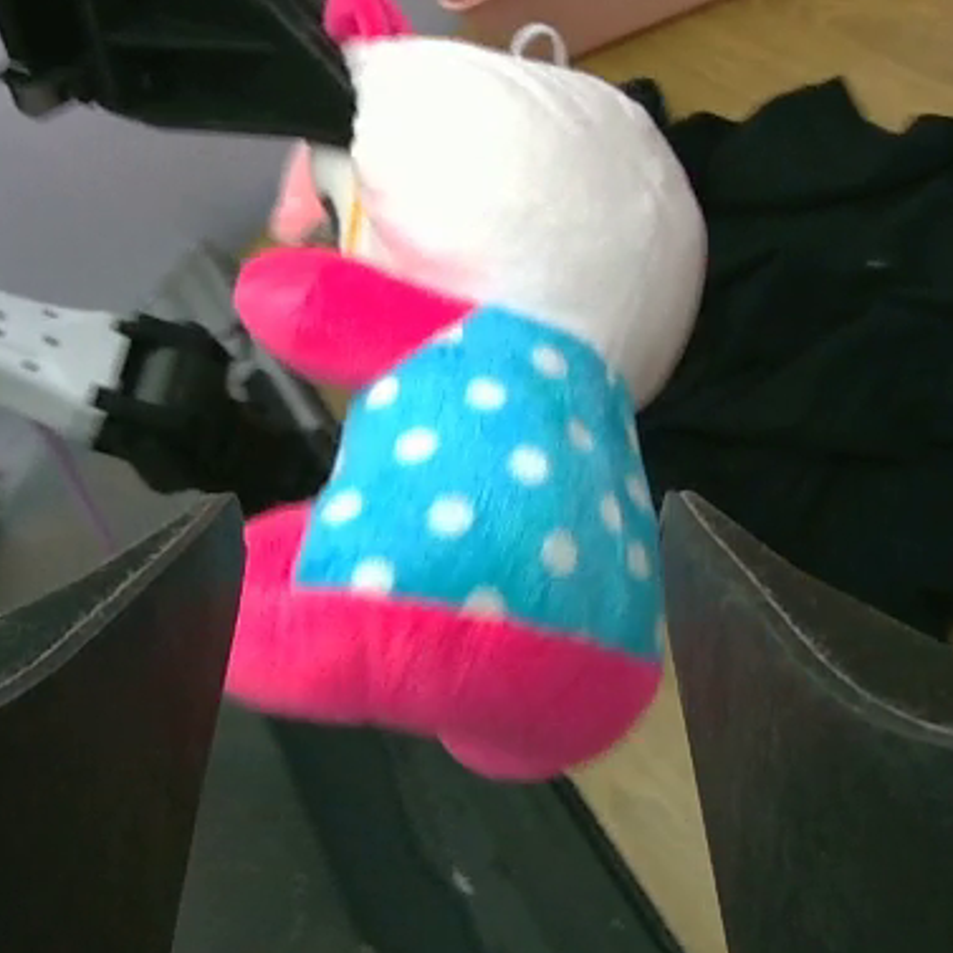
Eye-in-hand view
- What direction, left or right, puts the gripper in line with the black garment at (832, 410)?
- Right!
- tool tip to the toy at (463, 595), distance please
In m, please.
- Looks like 0.038 metres.
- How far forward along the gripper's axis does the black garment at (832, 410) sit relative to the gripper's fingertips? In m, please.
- 0.190 metres in the pointing direction.
